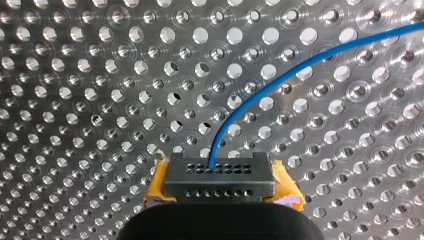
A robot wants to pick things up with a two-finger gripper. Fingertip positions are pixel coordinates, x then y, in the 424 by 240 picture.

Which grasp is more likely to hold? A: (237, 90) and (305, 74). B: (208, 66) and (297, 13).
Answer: A

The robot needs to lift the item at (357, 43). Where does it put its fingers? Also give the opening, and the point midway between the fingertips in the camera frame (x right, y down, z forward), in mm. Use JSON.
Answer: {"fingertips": [[247, 60], [290, 99]], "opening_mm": 33, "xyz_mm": [31, -27, 168]}

